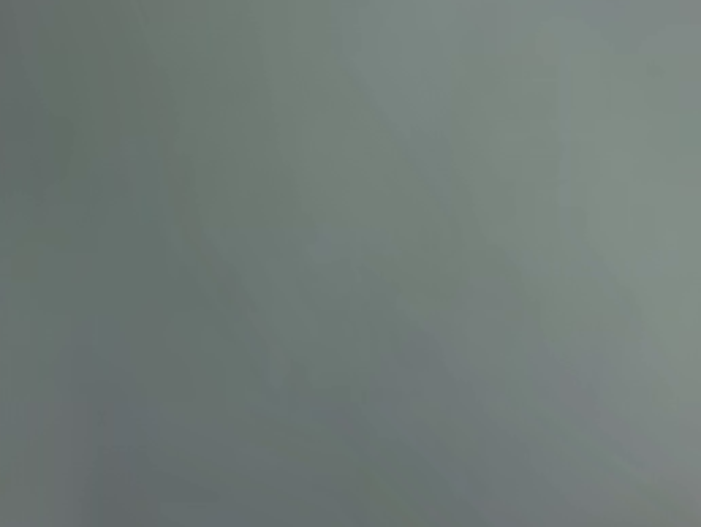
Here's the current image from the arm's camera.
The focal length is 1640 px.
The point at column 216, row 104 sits 0.174 m from the camera.
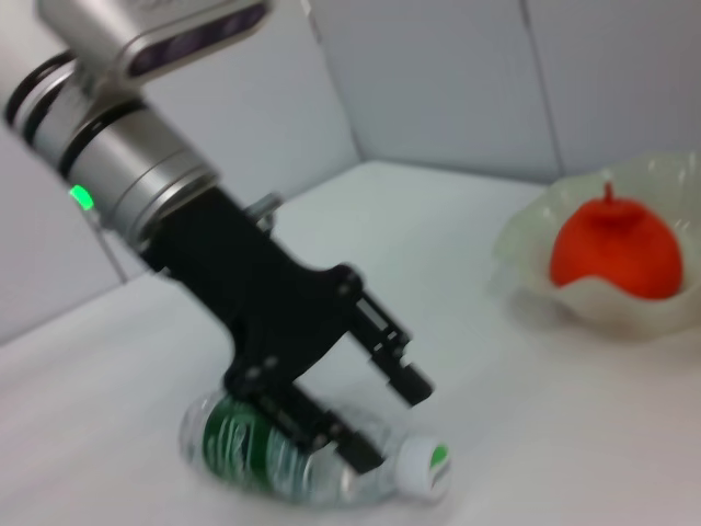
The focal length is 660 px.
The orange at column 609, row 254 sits 0.451 m from the camera.
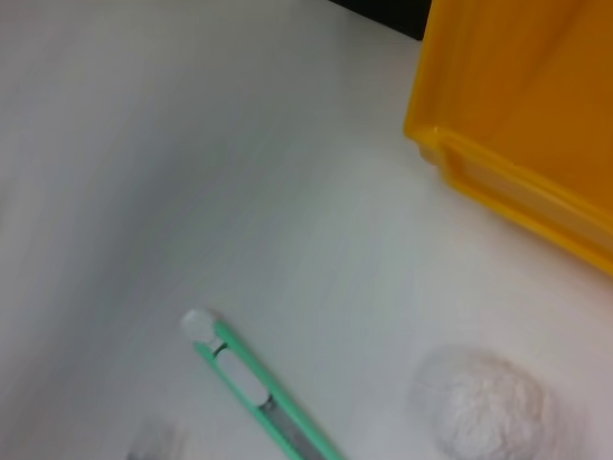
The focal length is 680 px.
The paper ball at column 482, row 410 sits 0.249 m from the camera.
